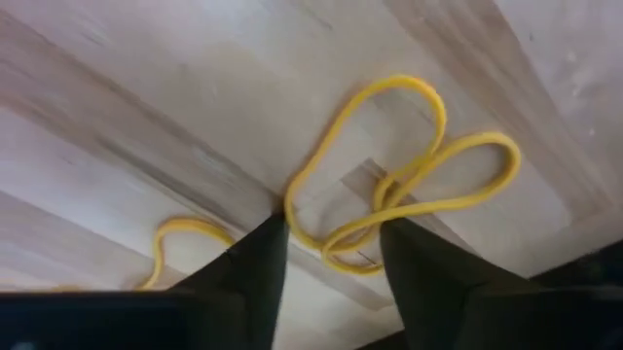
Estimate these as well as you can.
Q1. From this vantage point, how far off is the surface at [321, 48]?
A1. 0.063 metres

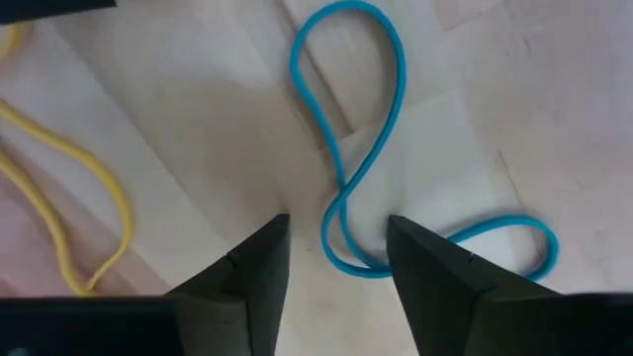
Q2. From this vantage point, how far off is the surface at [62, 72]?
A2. 0.088 metres

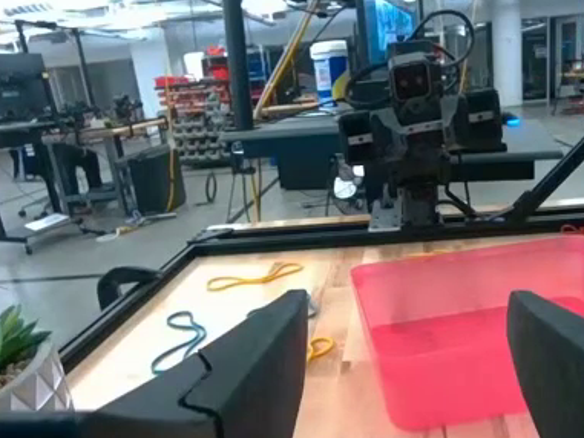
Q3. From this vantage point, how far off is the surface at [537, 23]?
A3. 3.054 metres

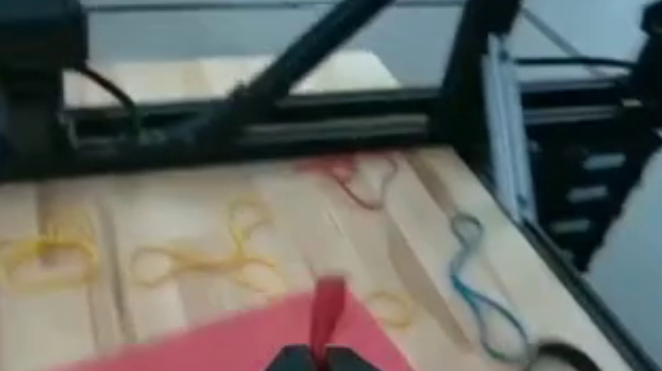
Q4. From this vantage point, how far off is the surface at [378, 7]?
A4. 0.530 metres

